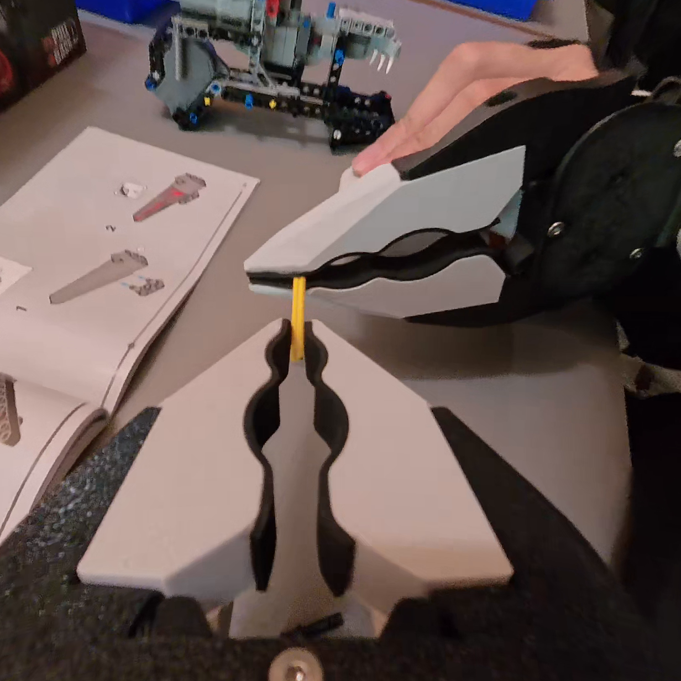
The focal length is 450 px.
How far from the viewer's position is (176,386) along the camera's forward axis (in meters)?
0.209

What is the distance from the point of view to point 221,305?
0.799 ft

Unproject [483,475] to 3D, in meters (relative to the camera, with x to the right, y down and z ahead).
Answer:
(0.025, 0.025, 0.082)

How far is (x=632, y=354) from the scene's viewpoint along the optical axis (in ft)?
0.977

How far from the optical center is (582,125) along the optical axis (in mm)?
155

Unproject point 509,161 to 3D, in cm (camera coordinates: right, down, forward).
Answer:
(5.2, -5.6, 15.6)

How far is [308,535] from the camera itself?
0.182 m

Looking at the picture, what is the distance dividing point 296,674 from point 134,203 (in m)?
0.286

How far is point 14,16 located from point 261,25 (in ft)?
0.535

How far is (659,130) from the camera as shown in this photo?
15.8 cm

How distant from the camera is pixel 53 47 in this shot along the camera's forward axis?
12.92 inches

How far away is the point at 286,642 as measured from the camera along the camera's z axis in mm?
50

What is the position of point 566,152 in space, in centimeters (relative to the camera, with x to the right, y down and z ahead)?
(7.1, -6.0, 15.9)

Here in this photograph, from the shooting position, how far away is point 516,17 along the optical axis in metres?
0.579
